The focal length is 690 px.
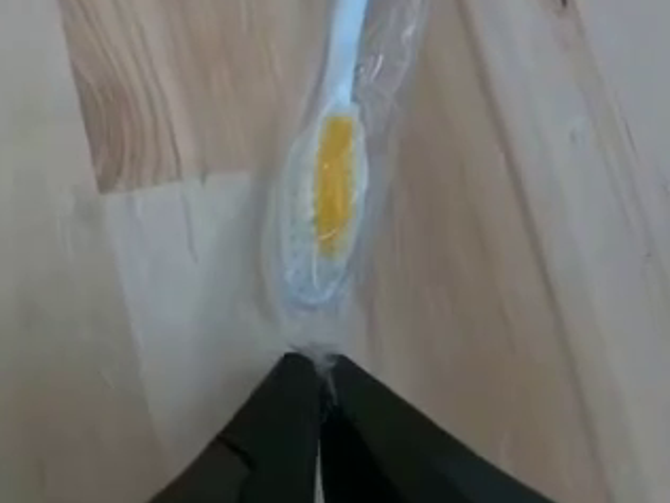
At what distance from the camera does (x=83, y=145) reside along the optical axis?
108 mm

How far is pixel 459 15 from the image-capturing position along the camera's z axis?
5.51 inches

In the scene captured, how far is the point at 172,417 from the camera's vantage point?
0.105 m

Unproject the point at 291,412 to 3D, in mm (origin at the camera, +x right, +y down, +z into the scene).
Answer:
(-5, 19, 81)

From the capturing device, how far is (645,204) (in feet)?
0.486

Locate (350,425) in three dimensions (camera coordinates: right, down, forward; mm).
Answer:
(2, 20, 79)

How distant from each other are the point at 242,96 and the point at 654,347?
93mm

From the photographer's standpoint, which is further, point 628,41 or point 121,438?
point 628,41

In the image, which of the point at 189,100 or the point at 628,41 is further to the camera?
the point at 628,41

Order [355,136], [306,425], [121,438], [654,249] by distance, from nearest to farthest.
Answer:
[306,425] < [121,438] < [355,136] < [654,249]

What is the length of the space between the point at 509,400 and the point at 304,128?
0.201ft

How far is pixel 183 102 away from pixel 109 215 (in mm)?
24

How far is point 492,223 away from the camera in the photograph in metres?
0.134

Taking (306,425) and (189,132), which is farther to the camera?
(189,132)

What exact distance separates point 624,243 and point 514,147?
0.030 metres

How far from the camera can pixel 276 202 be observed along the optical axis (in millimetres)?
118

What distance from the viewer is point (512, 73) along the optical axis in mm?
142

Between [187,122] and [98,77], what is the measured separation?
0.016 metres

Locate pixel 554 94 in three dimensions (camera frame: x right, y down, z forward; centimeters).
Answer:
(4.3, -3.1, 14.5)

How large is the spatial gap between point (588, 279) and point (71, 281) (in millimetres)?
97

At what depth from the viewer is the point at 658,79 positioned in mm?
156

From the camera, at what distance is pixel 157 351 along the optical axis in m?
0.106

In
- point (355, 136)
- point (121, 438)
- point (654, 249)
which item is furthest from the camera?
point (654, 249)
